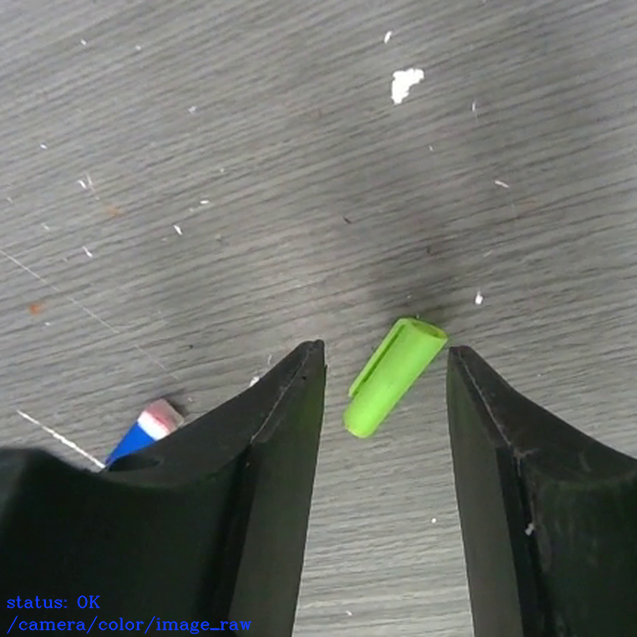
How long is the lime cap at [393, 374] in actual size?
1.6 inches
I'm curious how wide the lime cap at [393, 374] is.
0.6 inches
